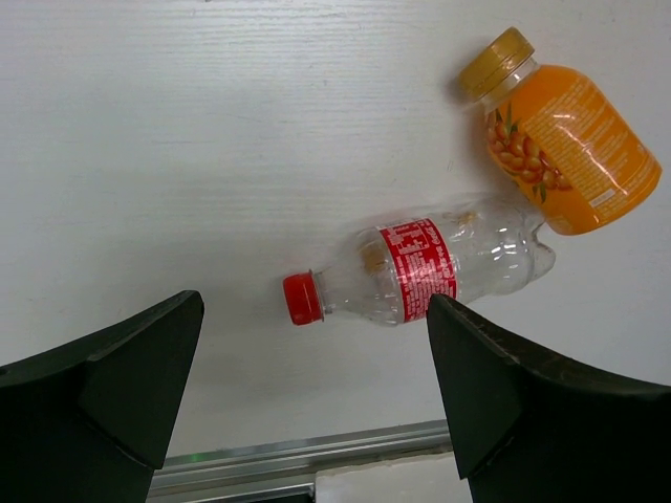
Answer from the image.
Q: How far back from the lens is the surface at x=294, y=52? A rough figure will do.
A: It's 0.23 m away.
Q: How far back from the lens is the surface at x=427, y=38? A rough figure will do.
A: It's 0.24 m away.
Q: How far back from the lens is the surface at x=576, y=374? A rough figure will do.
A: It's 0.07 m away.
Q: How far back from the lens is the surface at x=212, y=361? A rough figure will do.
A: It's 0.28 m away.
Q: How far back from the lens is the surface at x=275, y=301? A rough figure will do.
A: It's 0.27 m away.
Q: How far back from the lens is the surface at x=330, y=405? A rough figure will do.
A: It's 0.30 m away.
